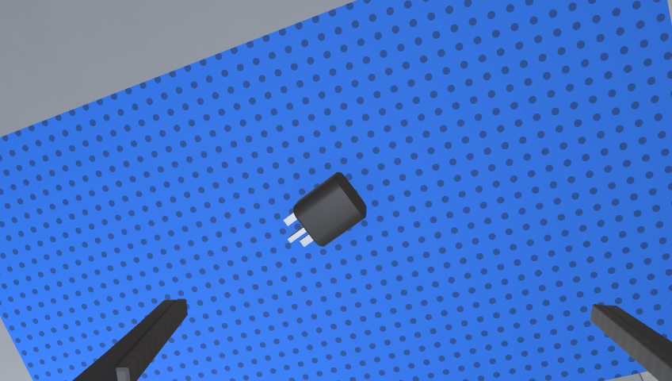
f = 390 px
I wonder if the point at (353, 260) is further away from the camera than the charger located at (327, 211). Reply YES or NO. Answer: YES
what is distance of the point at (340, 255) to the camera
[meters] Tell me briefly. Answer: Looks like 0.337 m.
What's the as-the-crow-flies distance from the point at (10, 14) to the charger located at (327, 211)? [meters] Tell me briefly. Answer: Approximately 0.307 m.
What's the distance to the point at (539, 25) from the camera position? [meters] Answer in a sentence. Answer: I'd say 0.289 m.
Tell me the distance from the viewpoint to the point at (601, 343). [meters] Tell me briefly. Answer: 0.332 m from the camera.
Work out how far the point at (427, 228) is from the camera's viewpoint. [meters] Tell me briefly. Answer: Roughly 0.326 m from the viewpoint.
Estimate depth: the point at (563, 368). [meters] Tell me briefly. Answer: Around 0.339 m.
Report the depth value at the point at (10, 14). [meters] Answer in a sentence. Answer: I'd say 0.322 m.
